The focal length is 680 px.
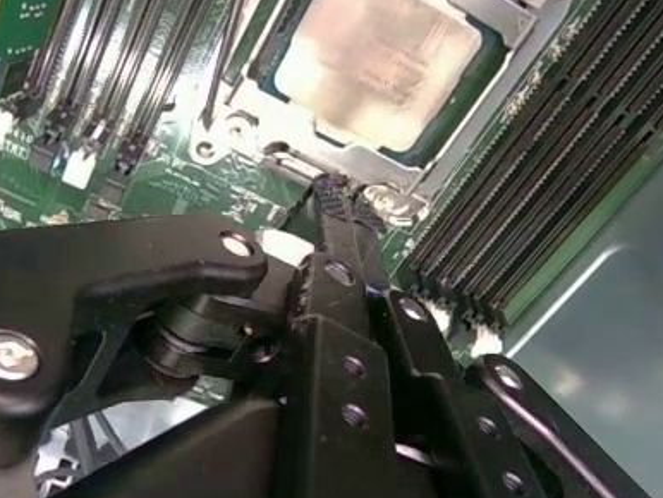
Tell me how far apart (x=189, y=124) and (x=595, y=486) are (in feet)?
0.455

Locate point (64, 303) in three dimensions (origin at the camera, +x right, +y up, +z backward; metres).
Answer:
(-0.031, -0.006, -0.078)

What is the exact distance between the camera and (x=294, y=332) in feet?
0.333

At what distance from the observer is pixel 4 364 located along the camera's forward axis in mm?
65

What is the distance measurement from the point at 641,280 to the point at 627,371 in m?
0.027

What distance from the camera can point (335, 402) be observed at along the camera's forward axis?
8.3cm

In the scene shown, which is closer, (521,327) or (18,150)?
(18,150)

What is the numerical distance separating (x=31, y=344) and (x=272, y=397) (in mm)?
36

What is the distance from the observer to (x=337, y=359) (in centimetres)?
9.2

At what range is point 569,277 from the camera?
22.1 cm

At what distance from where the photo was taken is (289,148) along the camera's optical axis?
0.628ft

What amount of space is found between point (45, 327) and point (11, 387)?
0.010 metres

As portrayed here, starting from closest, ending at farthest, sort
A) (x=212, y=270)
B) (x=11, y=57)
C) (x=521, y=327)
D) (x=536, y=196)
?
(x=212, y=270) → (x=11, y=57) → (x=536, y=196) → (x=521, y=327)

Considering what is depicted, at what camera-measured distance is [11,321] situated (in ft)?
0.232

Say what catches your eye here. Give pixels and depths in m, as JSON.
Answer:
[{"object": "silvery cpu cover", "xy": [516, 47], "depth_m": 0.180}]

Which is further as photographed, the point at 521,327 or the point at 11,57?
the point at 521,327

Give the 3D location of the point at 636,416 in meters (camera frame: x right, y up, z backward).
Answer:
(0.077, -0.043, -0.177)

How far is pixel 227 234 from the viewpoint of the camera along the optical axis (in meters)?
0.117
